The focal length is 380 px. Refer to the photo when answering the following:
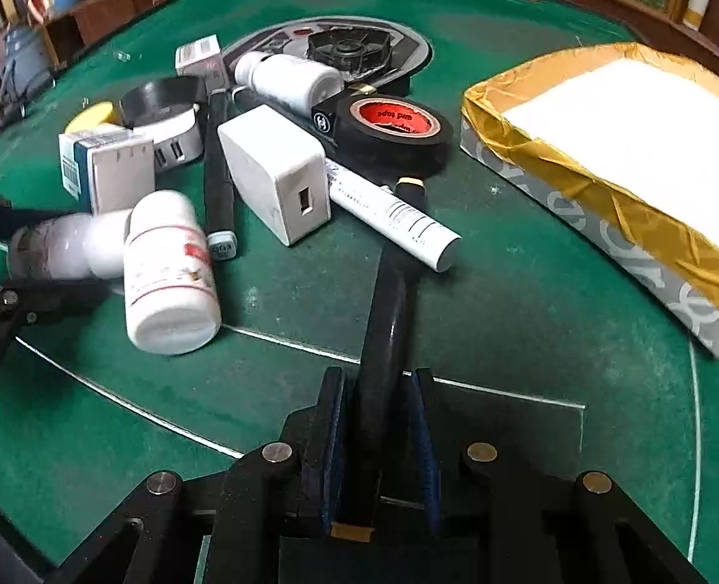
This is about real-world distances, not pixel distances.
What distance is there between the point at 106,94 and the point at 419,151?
0.33 metres

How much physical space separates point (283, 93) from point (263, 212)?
9.3 centimetres

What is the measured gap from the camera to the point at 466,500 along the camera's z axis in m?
0.07

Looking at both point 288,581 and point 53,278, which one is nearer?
point 288,581

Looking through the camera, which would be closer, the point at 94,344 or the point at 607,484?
the point at 607,484

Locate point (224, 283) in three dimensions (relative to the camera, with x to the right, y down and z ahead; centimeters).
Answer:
(-5.8, -0.4, 15.6)

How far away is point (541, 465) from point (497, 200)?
0.12m

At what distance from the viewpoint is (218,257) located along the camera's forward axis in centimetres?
15.8

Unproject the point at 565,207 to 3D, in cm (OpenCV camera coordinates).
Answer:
(9.6, -4.0, 15.8)

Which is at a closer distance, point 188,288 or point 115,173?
point 188,288

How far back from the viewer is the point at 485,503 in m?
0.07

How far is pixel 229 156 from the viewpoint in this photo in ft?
0.51

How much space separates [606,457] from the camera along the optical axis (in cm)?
11.1

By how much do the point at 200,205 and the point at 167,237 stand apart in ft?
0.21

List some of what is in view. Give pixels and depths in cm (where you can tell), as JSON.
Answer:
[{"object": "black marker", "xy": [216, 175], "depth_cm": 17.1}, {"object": "white tube", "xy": [393, 213], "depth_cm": 13.4}, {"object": "long black pen-like stick", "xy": [390, 312], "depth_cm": 13.6}, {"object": "gold-rimmed white box", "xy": [647, 163]}, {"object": "black tape roll", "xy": [396, 129]}]

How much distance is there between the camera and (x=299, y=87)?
7.67 inches

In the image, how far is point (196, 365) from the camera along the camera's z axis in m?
0.14

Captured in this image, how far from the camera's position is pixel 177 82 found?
0.18 meters
